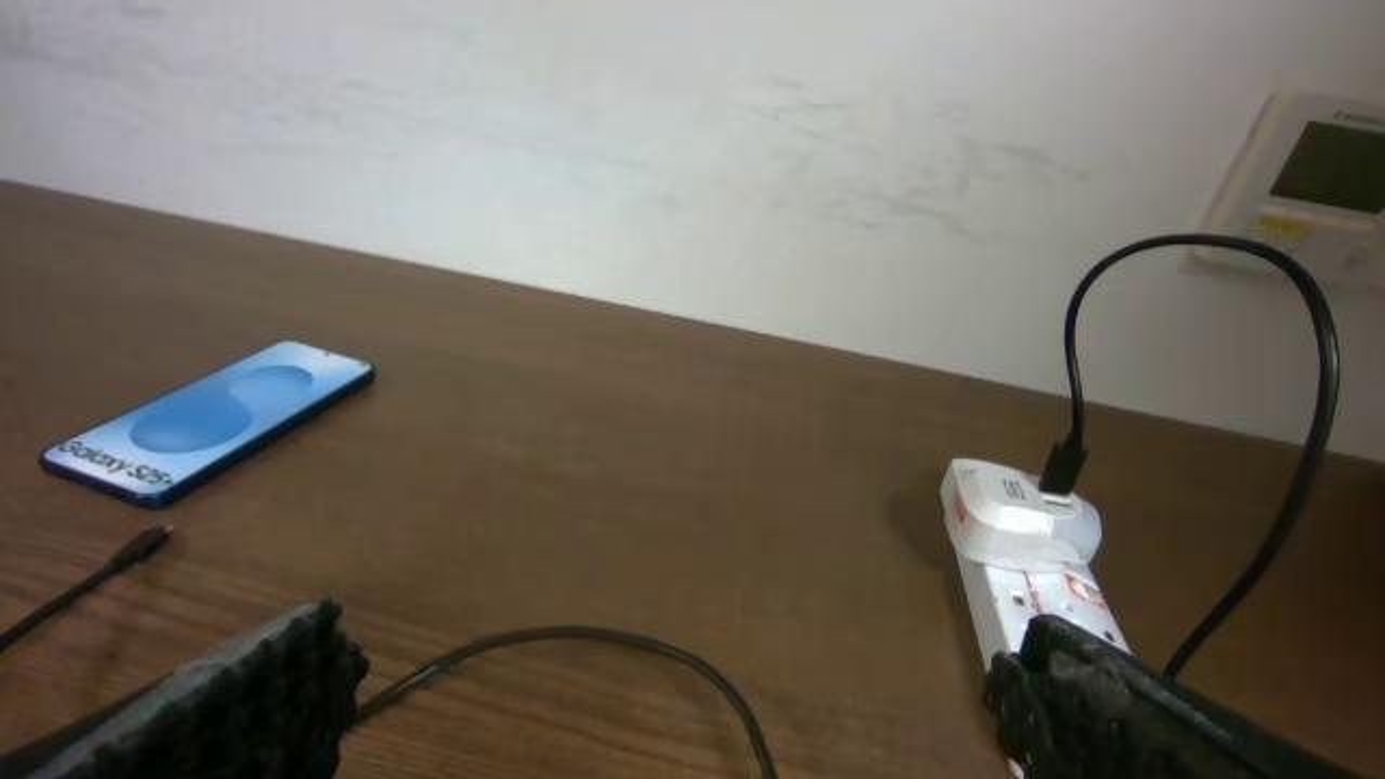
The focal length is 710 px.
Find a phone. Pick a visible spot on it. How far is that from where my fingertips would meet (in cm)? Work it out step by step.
Where the fingertips would meet: pixel (685, 646), depth ≈ 9.5 cm
Phone: pixel (141, 457), depth ≈ 35.0 cm
Ahead = object depth − fingertip depth = 35.0 − 9.5 = 25.5 cm
Right of the fingertips ≈ -27.4 cm
Down from the fingertips ≈ 0.0 cm
Distance = √(ahead² + right² + down²) = √(25.5² + (-27.4)² + 0.0²) = 37.4 cm
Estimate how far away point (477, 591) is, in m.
0.320
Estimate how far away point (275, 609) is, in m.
0.294
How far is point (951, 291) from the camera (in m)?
0.592
